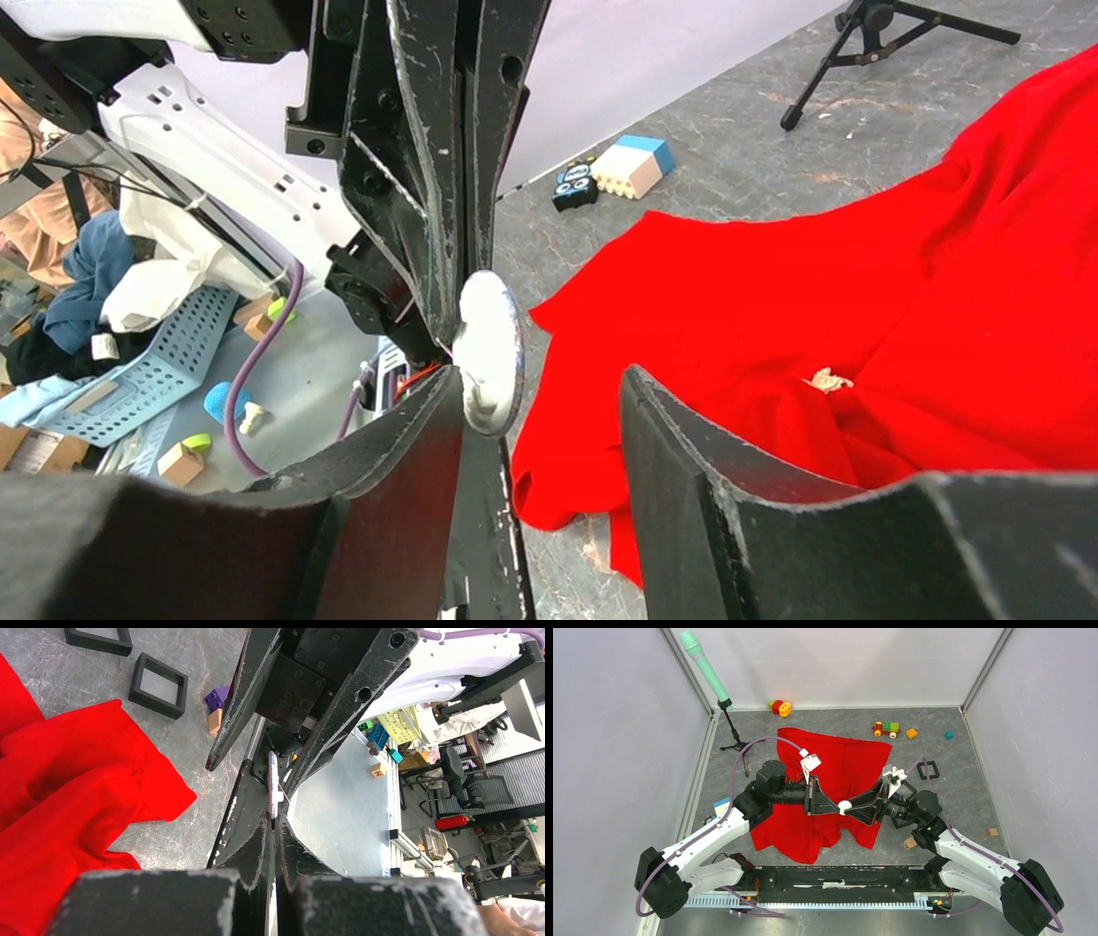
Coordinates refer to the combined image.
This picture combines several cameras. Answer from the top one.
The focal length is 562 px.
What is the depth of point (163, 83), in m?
0.409
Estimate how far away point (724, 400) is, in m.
0.312
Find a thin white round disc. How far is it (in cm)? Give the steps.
Pixel: (489, 349)
Edge pixels: (487, 270), (487, 436)
Size in the image = 436 − 270 = 166 px
Actual size ≈ 4.1 cm
Depth = focal length × actual size ÷ size in the image = 562 × 4.1 ÷ 166 = 13.9 cm
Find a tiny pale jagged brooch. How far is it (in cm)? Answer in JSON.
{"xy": [827, 379], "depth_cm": 33.4}
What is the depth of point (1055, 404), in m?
0.271
